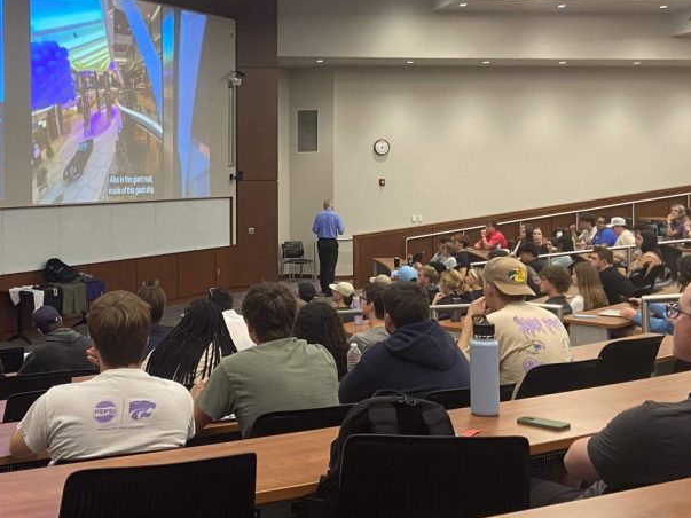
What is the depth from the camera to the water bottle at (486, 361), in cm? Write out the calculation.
Opposite edges: (483, 317), (486, 417)
True size across the line of sight: about 33.0 cm
Size in the image = sqrt((486 - 483)^2 + (417 - 317)^2) = 100 px
Focal length: about 970 px
Distance = focal length * true size / size in the image = 970 * 33.0 / 100 = 320.1 cm
